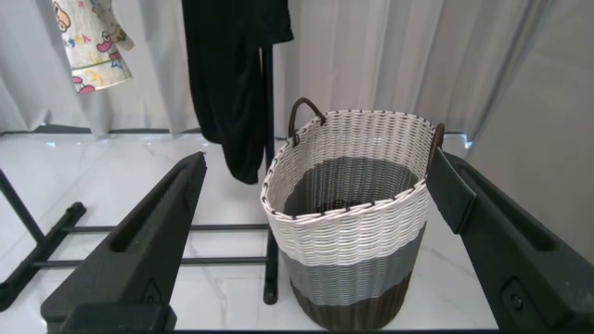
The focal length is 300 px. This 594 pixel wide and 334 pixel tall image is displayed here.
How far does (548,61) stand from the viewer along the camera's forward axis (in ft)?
3.43

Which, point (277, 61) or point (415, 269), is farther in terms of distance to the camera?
point (277, 61)

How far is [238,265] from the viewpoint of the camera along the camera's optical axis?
920mm

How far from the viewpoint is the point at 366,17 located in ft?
4.19

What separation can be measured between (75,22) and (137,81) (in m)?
0.95

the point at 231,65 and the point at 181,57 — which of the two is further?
the point at 181,57

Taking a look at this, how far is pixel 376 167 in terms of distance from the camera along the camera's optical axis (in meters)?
0.90

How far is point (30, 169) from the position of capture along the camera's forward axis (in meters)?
1.28

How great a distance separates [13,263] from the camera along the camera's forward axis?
0.90 m

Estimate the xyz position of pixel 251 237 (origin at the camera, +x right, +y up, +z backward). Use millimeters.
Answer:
(-146, -235, -1015)

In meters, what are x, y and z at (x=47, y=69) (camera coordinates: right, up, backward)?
(-1.147, 0.459, -1.380)

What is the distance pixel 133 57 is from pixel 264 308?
1222mm

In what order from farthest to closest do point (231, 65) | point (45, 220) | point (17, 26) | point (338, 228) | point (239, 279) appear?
point (17, 26) → point (45, 220) → point (239, 279) → point (231, 65) → point (338, 228)

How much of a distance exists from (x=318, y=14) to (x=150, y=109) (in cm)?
94.2

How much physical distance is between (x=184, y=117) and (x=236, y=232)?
794 millimetres

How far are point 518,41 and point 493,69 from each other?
139mm

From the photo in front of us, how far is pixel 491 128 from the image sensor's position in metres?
1.27

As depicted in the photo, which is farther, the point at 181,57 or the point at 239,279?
the point at 181,57

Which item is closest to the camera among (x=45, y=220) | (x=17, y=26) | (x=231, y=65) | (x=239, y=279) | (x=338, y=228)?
(x=338, y=228)

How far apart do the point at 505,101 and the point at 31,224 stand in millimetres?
1733

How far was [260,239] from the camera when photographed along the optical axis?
1.01 metres

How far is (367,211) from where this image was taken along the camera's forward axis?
18.96 inches

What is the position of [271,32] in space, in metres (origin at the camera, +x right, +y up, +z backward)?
(-0.041, 0.240, -0.530)
